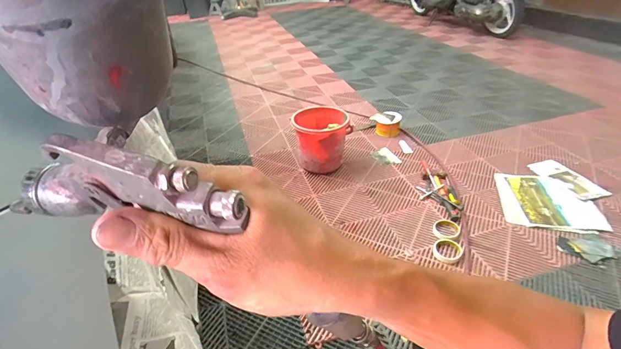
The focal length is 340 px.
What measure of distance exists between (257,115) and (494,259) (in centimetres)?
157.0

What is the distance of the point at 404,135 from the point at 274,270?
1.716m

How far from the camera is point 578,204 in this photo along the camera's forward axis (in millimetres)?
1295

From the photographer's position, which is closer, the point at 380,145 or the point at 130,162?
the point at 130,162

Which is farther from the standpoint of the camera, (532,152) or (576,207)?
(532,152)

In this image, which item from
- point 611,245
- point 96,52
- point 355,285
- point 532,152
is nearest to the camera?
point 96,52

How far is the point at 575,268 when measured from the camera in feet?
3.501

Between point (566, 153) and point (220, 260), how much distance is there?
1.878 metres

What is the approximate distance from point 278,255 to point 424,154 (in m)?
1.553

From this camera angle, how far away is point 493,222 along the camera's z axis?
122.8cm

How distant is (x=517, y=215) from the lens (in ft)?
4.070

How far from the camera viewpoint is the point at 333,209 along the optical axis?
1.328 meters

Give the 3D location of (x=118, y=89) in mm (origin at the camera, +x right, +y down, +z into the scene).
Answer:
(-90, -40, 161)

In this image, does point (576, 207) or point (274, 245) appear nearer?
point (274, 245)

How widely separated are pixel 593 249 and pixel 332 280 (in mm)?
1313

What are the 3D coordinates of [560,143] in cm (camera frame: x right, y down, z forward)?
(121.3, -15.1, 166.9)

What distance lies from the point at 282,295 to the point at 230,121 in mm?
2101

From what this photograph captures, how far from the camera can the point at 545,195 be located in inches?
52.71

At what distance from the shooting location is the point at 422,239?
3.849 ft

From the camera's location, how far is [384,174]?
151.4cm

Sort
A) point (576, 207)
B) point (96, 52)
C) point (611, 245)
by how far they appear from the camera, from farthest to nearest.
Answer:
point (576, 207) → point (611, 245) → point (96, 52)

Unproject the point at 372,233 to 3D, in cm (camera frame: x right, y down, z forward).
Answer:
(22.1, 21.1, 122.6)

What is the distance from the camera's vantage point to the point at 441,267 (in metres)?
1.091
